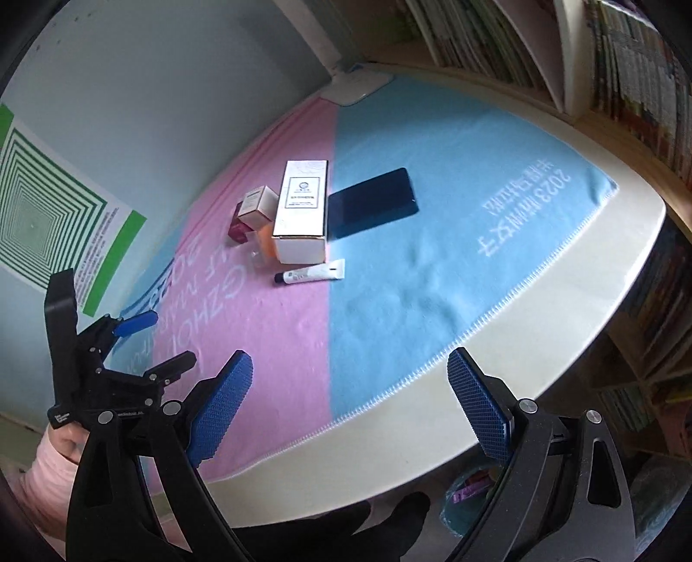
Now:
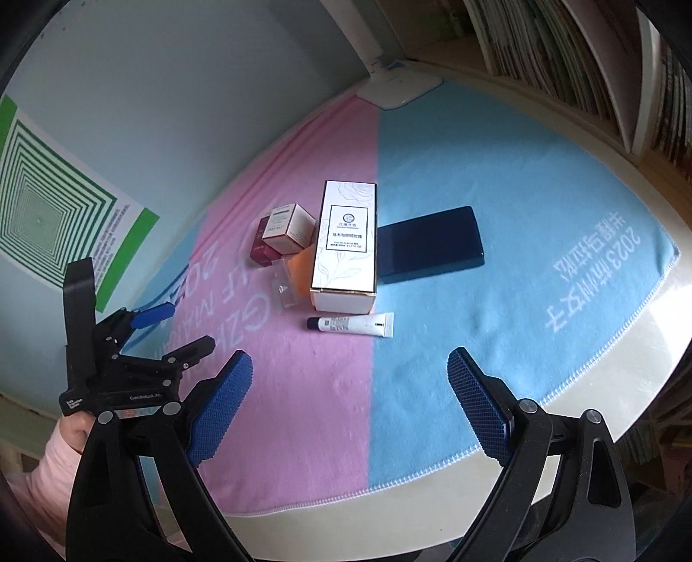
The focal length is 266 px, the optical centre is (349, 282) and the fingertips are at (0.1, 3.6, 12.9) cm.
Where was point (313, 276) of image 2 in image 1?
[274, 228]
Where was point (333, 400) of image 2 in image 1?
[298, 341]
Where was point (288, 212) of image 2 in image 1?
[259, 192]
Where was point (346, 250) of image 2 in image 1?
[301, 208]
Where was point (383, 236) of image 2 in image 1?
[335, 200]
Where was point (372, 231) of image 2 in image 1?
[323, 193]
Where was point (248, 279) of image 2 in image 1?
[226, 256]
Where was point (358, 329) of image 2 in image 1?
[316, 275]
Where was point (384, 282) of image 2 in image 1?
[336, 236]
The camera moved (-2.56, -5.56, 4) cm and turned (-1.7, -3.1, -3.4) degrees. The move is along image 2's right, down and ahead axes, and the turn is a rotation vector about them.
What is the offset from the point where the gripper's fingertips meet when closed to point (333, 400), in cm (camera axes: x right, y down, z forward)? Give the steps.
Match in image 1: (298, 341)
Lens distortion: too large to triangulate
Depth ≈ 21.5 cm
Right of the camera ≈ -1.4 cm
Down from the camera ≈ 10.2 cm
Offset = (right, down, depth) − fingertips = (-1.4, 10.2, 21.5) − (0.1, 3.6, 12.9) = (-1.5, 6.6, 8.6) cm
If I closed now, would that point be between the fingertips? no
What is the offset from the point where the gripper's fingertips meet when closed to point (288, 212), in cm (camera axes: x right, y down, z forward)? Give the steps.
Match in image 1: (259, 192)
Lens distortion: too large to triangulate
Depth ≈ 28.4 cm
Right of the camera ≈ -6.8 cm
Down from the camera ≈ -7.8 cm
Offset = (right, down, depth) − fingertips = (-6.8, -7.8, 28.4) − (0.1, 3.6, 12.9) = (-6.9, -11.4, 15.5) cm
If I closed now, would that point be between the fingertips? no
